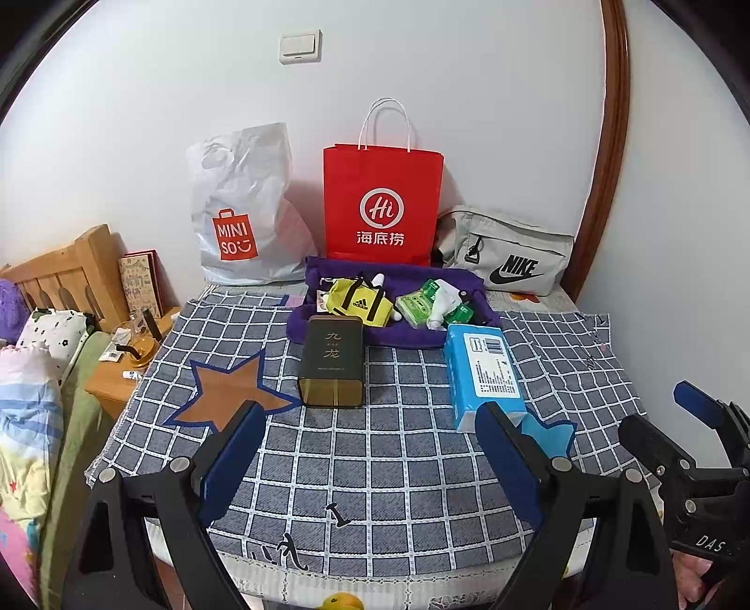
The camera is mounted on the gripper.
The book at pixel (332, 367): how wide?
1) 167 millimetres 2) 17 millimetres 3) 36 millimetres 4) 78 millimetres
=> 4)
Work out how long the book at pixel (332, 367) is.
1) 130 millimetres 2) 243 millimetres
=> 1)
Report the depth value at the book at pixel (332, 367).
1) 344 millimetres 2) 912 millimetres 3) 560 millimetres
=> 1)
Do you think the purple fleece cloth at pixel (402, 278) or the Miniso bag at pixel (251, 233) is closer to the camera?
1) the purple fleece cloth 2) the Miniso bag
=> 2)
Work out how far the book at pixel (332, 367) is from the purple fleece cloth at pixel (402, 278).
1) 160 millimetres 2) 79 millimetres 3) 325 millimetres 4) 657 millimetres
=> 3)
